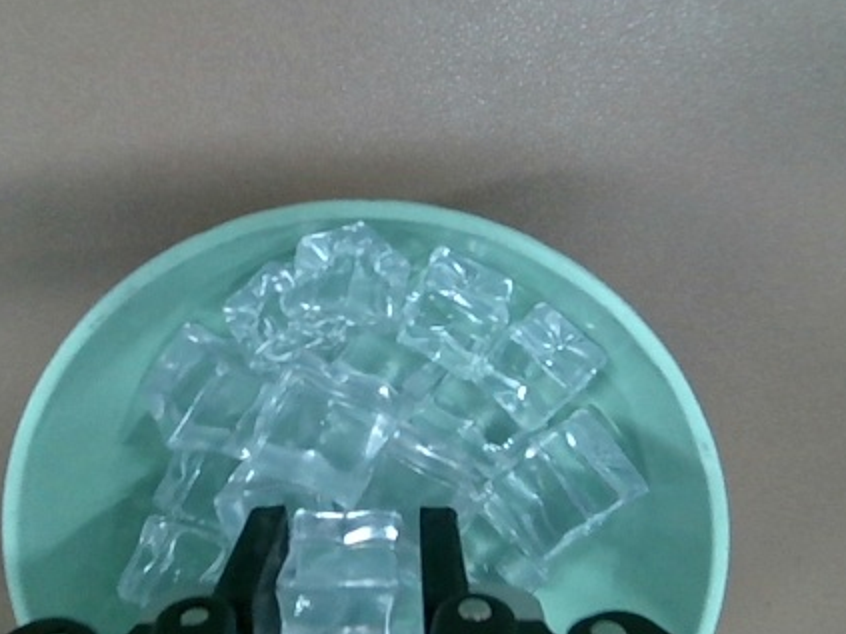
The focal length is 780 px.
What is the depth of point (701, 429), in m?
0.138
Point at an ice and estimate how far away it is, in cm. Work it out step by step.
Location: (545, 361)
Edge pixels: (508, 334), (570, 396)
Size in pixels = √((570 - 508)² + (396 - 334)²) = 88 px
Real size ≈ 1.9 cm
Distance from the camera = focal length × real size / size in pixels = 780 × 1.9 / 88 = 16.8 cm
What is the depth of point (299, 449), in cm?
16.9
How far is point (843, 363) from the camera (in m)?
0.189
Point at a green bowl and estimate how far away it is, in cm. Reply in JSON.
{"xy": [83, 475], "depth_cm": 16.0}
